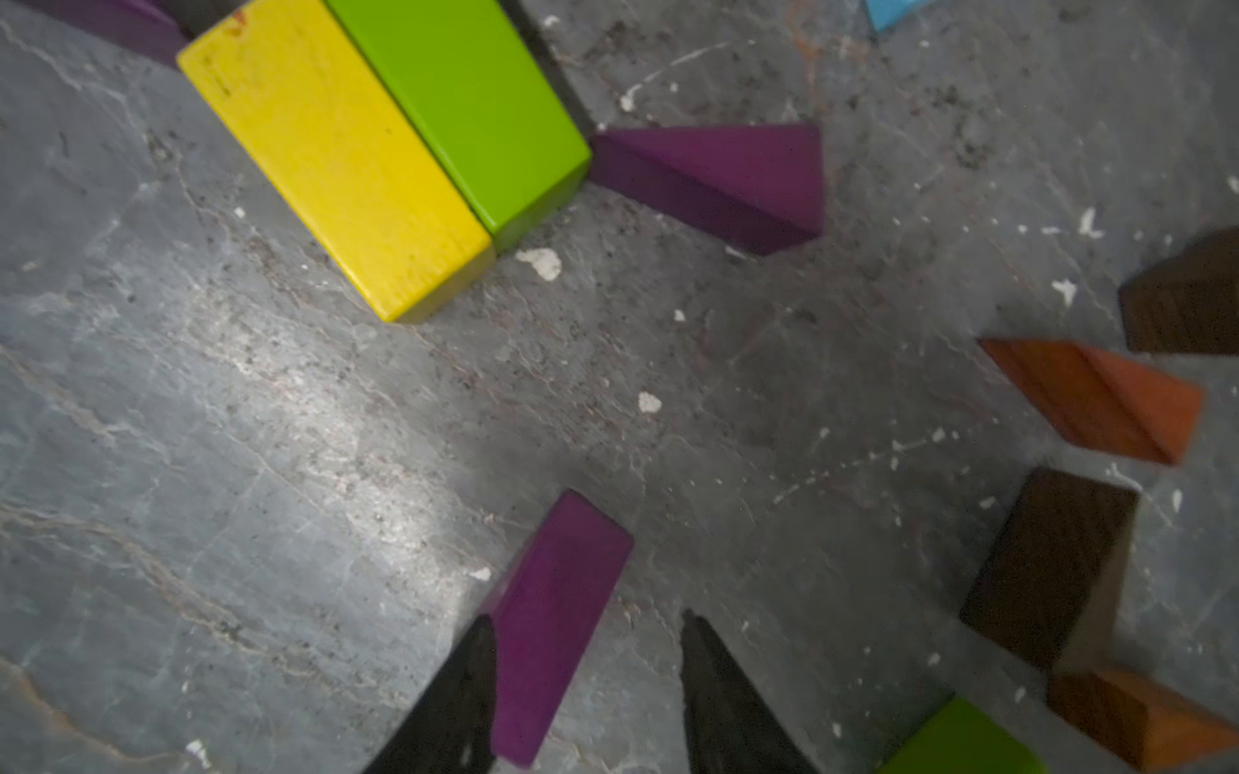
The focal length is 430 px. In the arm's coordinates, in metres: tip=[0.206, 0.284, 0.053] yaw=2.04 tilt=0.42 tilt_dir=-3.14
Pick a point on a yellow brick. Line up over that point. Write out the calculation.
Yellow brick: at (277, 68)
Where the gripper would land: (578, 564)
Gap right in the picture ~ -0.062 m
Gap up in the picture ~ 0.109 m
Picture right, in the arm's axes = (cos(yaw), sin(yaw)) = (cos(2.04), sin(2.04)) = (-0.452, 0.892)
Picture up, in the arm's axes = (-sin(yaw), cos(yaw)) = (-0.892, -0.452)
Move = gap right * picture right + gap up * picture up = -0.062 * (-0.452, 0.892) + 0.109 * (-0.892, -0.452) = (-0.069, -0.105) m
Target = tip + move = (0.206, 0.284) + (-0.069, -0.105) = (0.137, 0.179) m
Length of the move = sqrt((-0.069)**2 + (-0.105)**2) = 0.126 m
Lined up already (within 0.02 m)? 0.126 >= 0.02, so no
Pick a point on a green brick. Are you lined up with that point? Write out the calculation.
Green brick: at (449, 57)
Where the gripper would land: (578, 564)
Gap right in the picture ~ -0.030 m
Gap up in the picture ~ 0.114 m
Picture right, in the arm's axes = (cos(yaw), sin(yaw)) = (cos(2.04), sin(2.04)) = (-0.452, 0.892)
Picture up, in the arm's axes = (-sin(yaw), cos(yaw)) = (-0.892, -0.452)
Move = gap right * picture right + gap up * picture up = -0.030 * (-0.452, 0.892) + 0.114 * (-0.892, -0.452) = (-0.088, -0.078) m
Target = tip + move = (0.206, 0.284) + (-0.088, -0.078) = (0.118, 0.206) m
Length of the move = sqrt((-0.088)**2 + (-0.078)**2) = 0.118 m
Lined up (within 0.02 m)? 0.118 >= 0.02, so no
